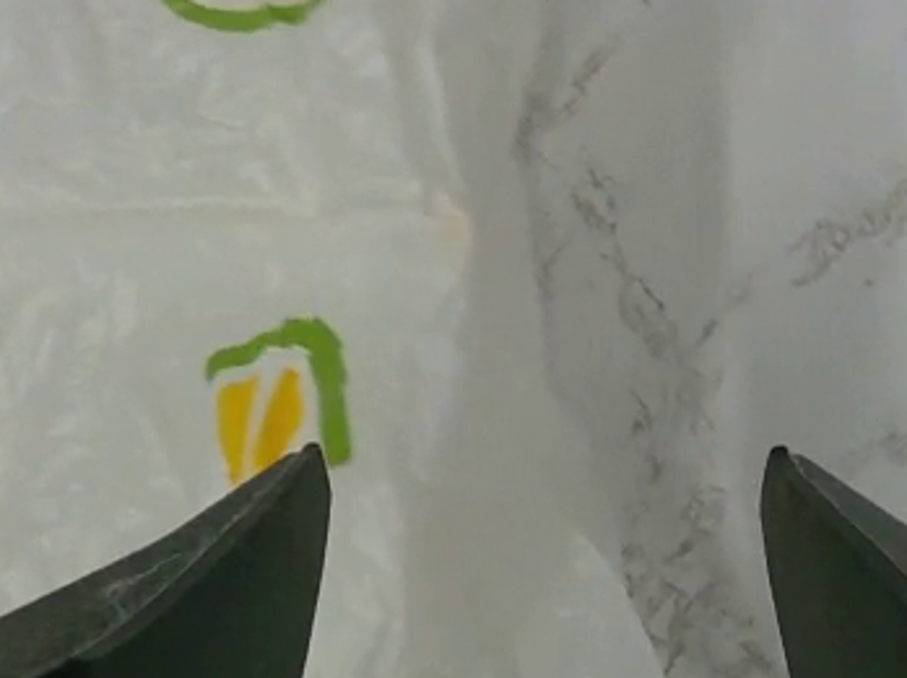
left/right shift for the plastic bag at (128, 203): 9.3 cm to the left
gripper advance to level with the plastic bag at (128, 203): 8.9 cm
